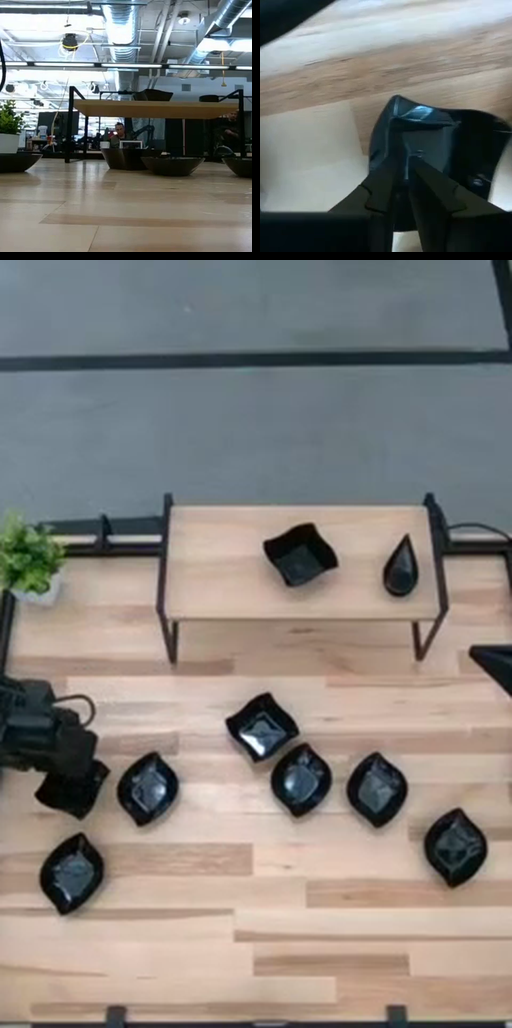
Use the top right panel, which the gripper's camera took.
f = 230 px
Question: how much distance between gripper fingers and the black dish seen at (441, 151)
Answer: The fingertips are 3.7 cm from the black dish seen at (441, 151).

